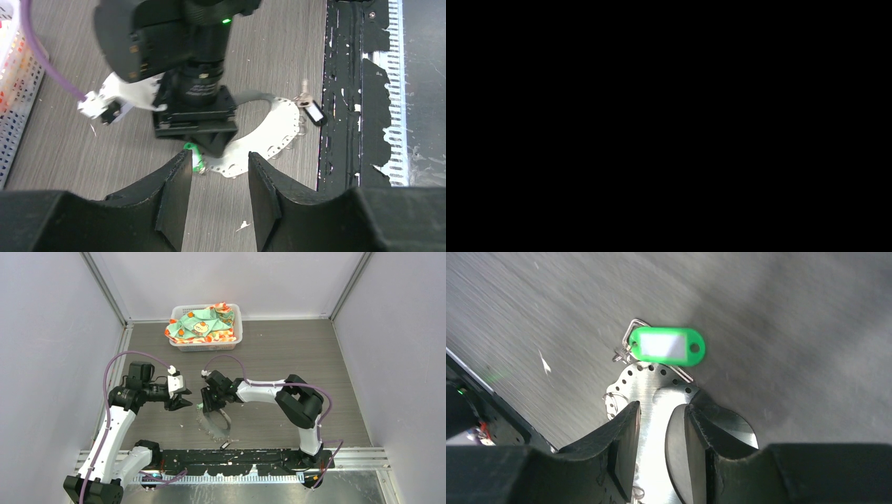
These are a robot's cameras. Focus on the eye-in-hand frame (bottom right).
Depth estimate for the green key near (669, 347), please.

13.4 centimetres

the green key near (669, 347) how wide

2.2 centimetres

